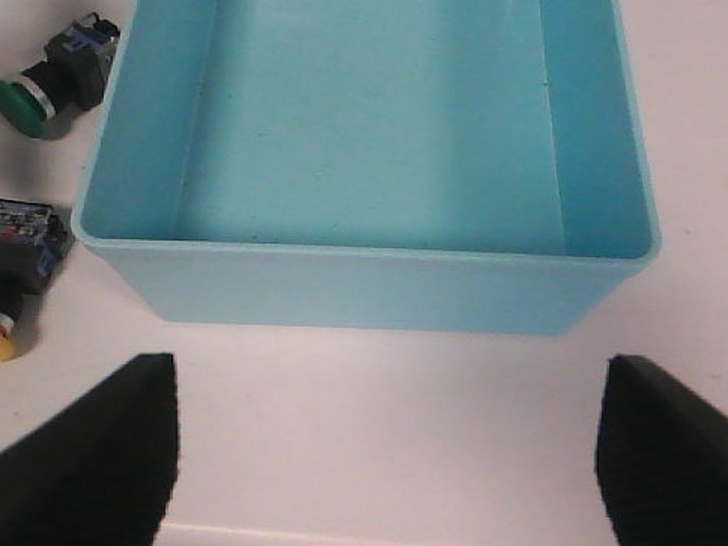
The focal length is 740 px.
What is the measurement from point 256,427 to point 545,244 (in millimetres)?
182

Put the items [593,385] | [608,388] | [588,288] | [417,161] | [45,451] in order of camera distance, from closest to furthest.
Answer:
[45,451] → [608,388] → [588,288] → [593,385] → [417,161]

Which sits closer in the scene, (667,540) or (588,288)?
(667,540)

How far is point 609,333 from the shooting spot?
1.290 ft

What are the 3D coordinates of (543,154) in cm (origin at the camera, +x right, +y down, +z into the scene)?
(10.7, -7.0, 43.3)

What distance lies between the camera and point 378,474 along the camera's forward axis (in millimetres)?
361

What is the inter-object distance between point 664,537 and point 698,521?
1.0 centimetres

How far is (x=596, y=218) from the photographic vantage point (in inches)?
14.18

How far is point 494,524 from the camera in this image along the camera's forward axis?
1.155ft

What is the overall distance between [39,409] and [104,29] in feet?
0.713

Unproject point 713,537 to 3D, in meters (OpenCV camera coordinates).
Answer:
(0.039, 0.029, 0.083)

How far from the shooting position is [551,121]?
442mm

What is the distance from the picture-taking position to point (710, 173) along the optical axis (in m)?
0.438

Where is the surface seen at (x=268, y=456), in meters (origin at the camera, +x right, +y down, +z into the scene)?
(-0.046, 0.088, 0.364)

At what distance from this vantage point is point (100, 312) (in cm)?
39.3

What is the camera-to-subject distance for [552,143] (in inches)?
17.17

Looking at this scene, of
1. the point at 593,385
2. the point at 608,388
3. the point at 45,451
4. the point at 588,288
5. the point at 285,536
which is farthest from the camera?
the point at 593,385

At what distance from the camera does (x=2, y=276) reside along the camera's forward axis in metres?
0.373

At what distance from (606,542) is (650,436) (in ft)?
0.924

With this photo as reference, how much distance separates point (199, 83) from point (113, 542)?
390mm

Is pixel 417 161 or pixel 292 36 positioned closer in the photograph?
pixel 417 161

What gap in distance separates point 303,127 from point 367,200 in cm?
6.4
